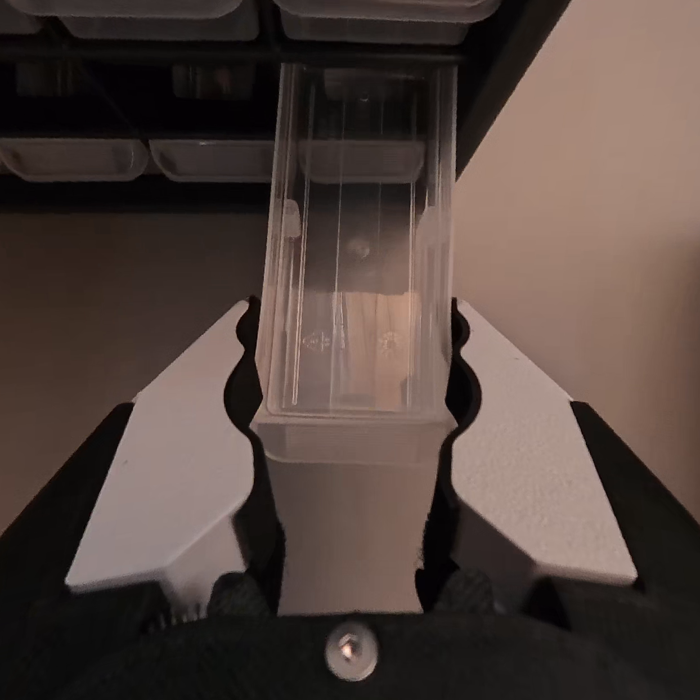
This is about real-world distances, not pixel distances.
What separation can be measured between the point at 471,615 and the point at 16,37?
173mm

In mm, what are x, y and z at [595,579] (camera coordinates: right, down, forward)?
(33, 31, 61)

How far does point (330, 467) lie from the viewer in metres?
0.23

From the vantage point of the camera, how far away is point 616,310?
0.24m

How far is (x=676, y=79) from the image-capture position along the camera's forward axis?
25.1 centimetres

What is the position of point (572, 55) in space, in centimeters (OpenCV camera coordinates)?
(12.7, -16.8, 25.0)

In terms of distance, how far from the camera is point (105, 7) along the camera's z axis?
0.329ft

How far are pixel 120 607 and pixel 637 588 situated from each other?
0.07 metres

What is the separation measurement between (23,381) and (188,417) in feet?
0.64

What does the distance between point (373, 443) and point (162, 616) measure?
3.02 inches

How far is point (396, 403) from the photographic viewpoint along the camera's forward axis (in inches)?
6.06

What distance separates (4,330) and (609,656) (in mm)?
276

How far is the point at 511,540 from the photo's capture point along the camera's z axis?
0.07 metres

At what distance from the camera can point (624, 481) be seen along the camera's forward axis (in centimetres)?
7.4

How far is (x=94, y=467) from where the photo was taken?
0.08 meters

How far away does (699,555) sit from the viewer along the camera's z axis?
64 millimetres

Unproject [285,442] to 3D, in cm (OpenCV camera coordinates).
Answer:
(-1.8, 2.6, 13.1)

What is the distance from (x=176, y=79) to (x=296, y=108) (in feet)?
0.17
